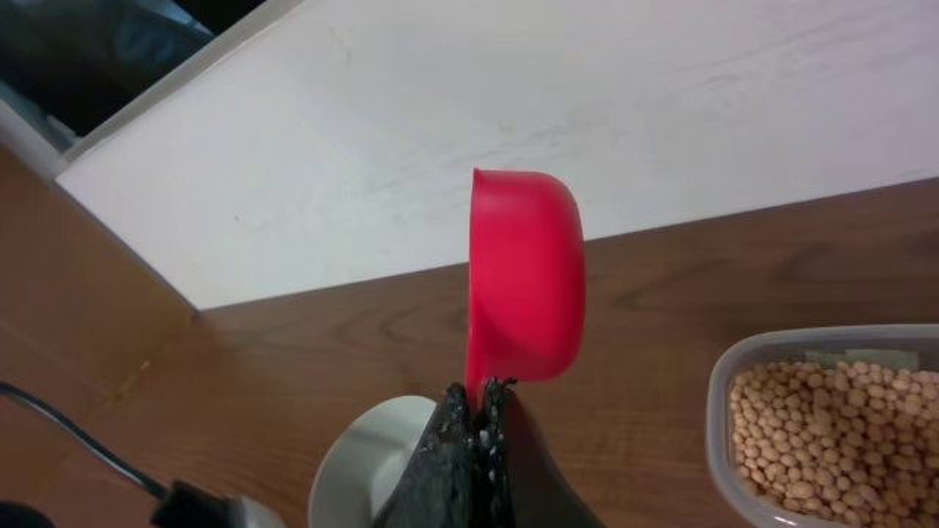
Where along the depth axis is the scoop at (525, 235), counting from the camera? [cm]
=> 10.1
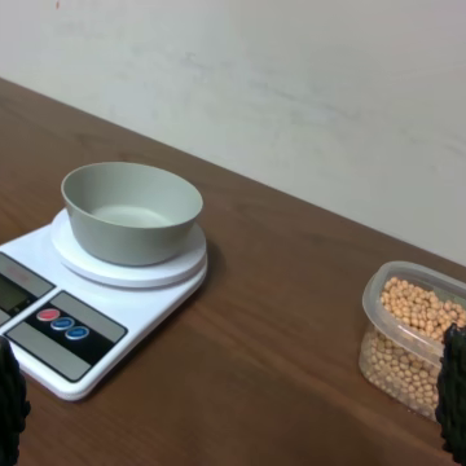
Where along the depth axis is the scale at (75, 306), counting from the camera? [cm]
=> 32.1
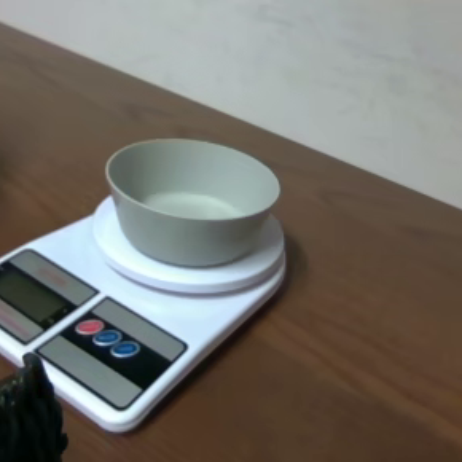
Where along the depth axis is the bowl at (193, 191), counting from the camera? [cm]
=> 41.5
